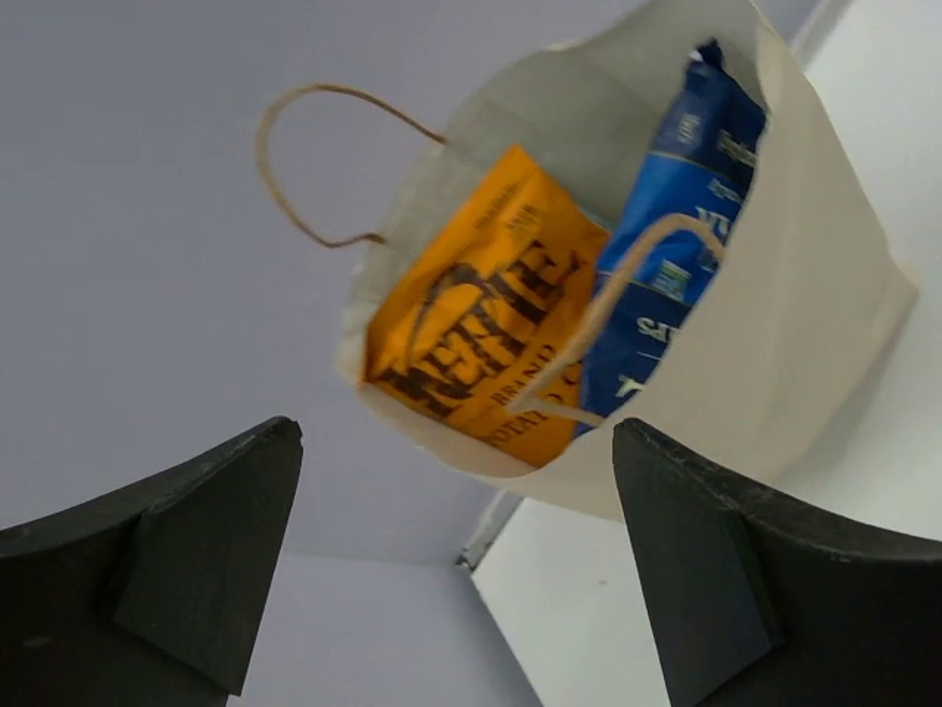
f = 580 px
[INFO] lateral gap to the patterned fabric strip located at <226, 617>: Not in this picture.
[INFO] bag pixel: <823, 339>
